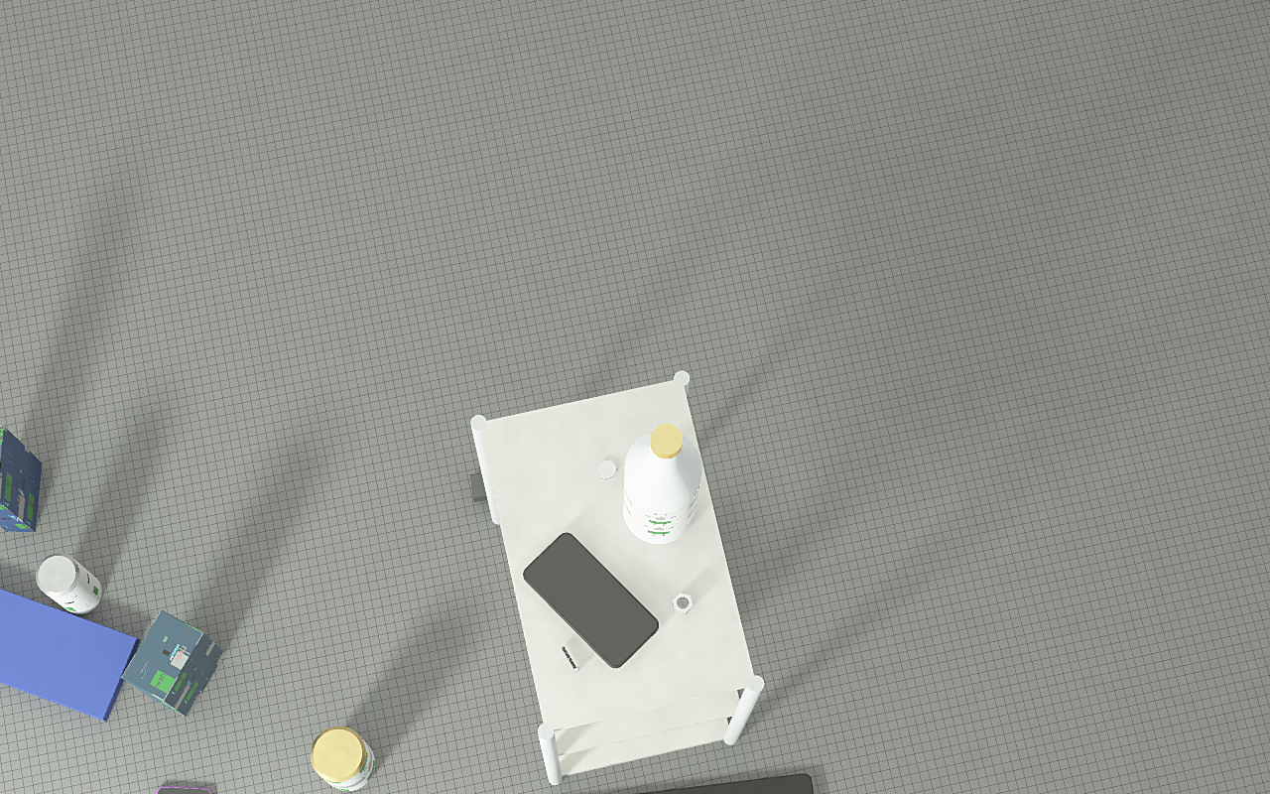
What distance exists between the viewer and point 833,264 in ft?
9.783

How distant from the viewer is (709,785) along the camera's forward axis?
2.790m

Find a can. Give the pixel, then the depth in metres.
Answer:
[342, 758], 2.682 metres

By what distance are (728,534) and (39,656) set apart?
87.4 cm

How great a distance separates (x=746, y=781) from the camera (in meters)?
2.791

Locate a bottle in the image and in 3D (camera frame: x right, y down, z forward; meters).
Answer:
(661,484), at (0.025, 0.085, 2.181)

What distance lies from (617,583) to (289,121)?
97.2 centimetres

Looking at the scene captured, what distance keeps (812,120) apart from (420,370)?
62.4 cm

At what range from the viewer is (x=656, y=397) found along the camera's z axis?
2429 mm

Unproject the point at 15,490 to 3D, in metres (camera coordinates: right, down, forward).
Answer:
(-0.758, 0.115, 2.771)

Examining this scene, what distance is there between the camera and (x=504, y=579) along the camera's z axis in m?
2.865

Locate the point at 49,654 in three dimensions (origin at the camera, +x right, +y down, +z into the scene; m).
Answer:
(-0.727, 0.320, 2.809)

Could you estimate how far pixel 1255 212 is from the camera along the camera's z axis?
3.009m

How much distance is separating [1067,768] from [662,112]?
1005 millimetres

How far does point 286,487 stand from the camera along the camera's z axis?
2.892m

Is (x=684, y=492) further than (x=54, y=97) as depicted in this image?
No

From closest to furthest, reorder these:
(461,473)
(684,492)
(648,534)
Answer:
(684,492) → (648,534) → (461,473)

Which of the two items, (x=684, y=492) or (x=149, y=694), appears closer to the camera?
(x=684, y=492)

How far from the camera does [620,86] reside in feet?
9.985
